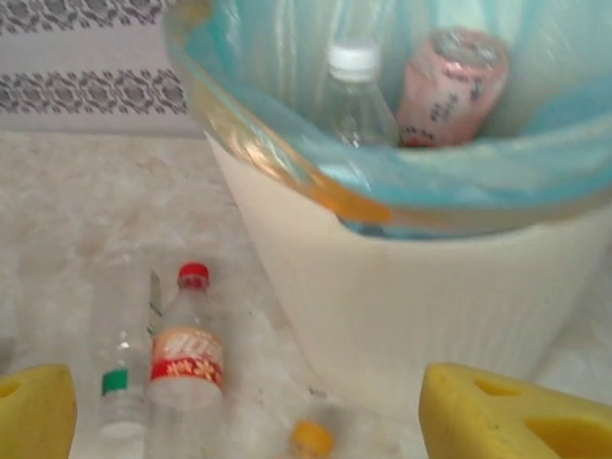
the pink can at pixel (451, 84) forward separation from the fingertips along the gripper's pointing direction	0.288 meters
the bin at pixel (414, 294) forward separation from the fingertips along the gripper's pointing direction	0.137 meters
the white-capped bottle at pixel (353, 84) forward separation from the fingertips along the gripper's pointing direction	0.247 meters
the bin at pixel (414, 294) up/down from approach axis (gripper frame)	0.081 meters down
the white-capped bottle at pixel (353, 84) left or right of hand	Right
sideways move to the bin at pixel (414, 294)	0.084 meters right
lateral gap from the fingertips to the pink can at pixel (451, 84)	0.146 meters right
